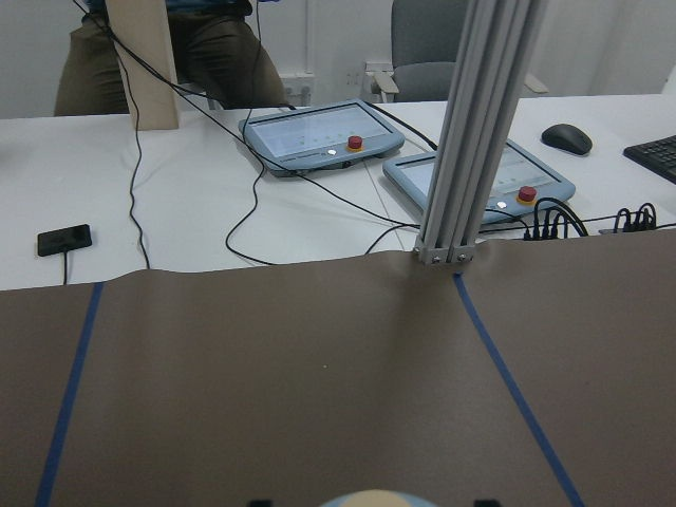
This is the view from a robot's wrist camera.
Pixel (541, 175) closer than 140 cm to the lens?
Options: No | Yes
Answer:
Yes
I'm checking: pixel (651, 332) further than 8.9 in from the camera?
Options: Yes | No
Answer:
Yes
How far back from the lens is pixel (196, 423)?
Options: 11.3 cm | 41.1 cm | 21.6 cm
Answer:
41.1 cm
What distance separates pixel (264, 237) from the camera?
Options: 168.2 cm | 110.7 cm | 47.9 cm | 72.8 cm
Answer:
72.8 cm
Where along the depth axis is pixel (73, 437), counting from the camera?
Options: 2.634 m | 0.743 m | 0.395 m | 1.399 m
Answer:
0.395 m
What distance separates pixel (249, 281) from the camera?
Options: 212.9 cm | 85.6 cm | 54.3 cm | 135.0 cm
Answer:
54.3 cm
